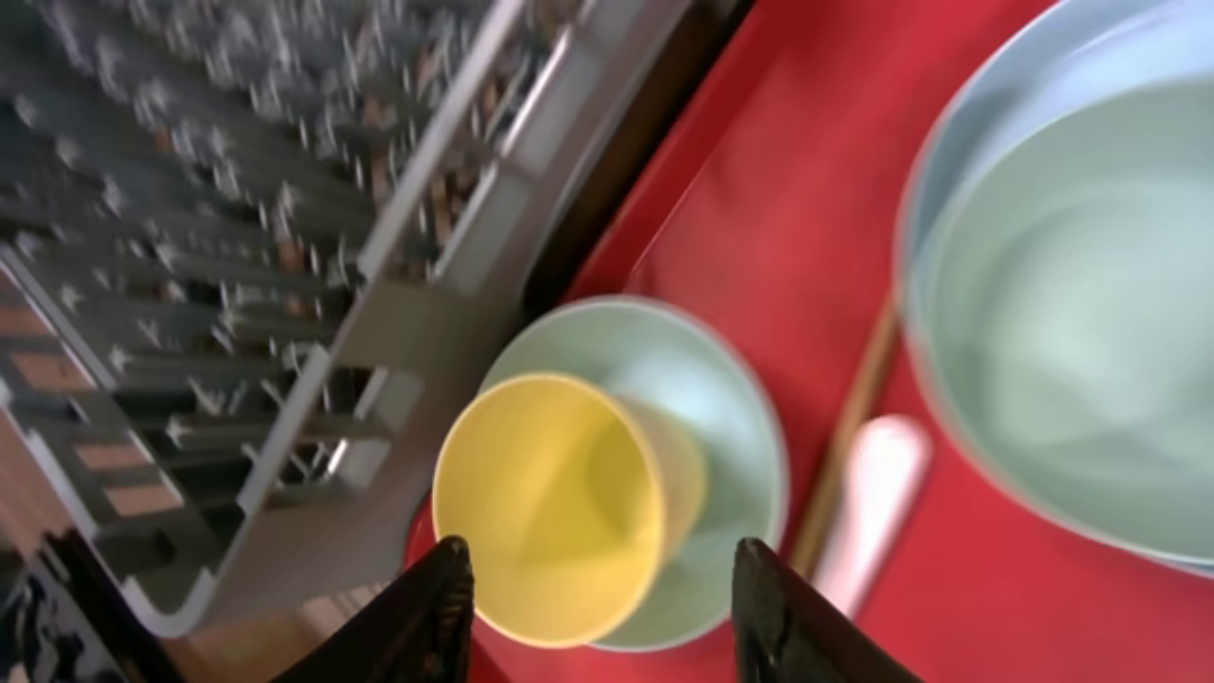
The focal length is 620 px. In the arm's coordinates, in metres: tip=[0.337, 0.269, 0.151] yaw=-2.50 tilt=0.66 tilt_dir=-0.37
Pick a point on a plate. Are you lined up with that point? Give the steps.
Plate: at (626, 342)
Going straight down, the gripper lands at: (749, 478)
Offset right in the picture ~ -0.041 m
Offset up in the picture ~ 0.050 m
Picture right, in the arm's axes = (cos(yaw), sin(yaw)) = (cos(-2.50), sin(-2.50)) = (-0.801, -0.598)
Picture up, in the arm's axes = (-sin(yaw), cos(yaw)) = (0.598, -0.801)
Move = offset right * picture right + offset up * picture up = -0.041 * (-0.801, -0.598) + 0.050 * (0.598, -0.801) = (0.063, -0.016) m
Goal = tip + move = (0.337, 0.269) + (0.063, -0.016) = (0.400, 0.253) m
Distance to move = sqrt(0.063**2 + (-0.016)**2) = 0.065 m
Lined up (within 0.02 m)? 0.065 >= 0.02, so no
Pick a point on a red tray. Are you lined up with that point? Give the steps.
Red tray: at (748, 238)
Going straight down, the gripper lands at: (749, 478)
Offset right in the picture ~ -0.001 m
Offset up in the picture ~ 0.093 m
Picture right, in the arm's axes = (cos(yaw), sin(yaw)) = (cos(-2.50), sin(-2.50)) = (-0.801, -0.598)
Picture up, in the arm's axes = (-sin(yaw), cos(yaw)) = (0.598, -0.801)
Move = offset right * picture right + offset up * picture up = -0.001 * (-0.801, -0.598) + 0.093 * (0.598, -0.801) = (0.056, -0.074) m
Goal = tip + move = (0.337, 0.269) + (0.056, -0.074) = (0.393, 0.195) m
Distance to move = sqrt(0.056**2 + (-0.074)**2) = 0.093 m
Lined up (within 0.02 m)? 0.093 >= 0.02, so no
